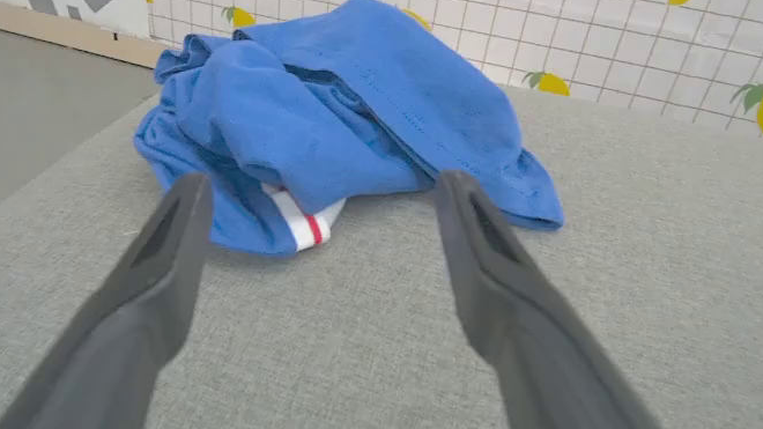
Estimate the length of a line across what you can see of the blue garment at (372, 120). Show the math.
Physical size ≈ 20.6 cm
Endpoints: (136, 143), (511, 107)
Size in pixels = √((511 − 136)² + (143 − 107)²) = 377 px
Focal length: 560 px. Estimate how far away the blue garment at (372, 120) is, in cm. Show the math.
Distance from the camera = focal length × physical size / size in pixels = 560 × 20.6 / 377 = 30.6 cm
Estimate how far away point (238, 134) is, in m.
0.264
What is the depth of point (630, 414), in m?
0.060
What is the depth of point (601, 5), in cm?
86.8
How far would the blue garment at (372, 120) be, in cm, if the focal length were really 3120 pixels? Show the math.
Distance from the camera = focal length × physical size / size in pixels = 3120 × 20.6 / 377 = 170.5 cm
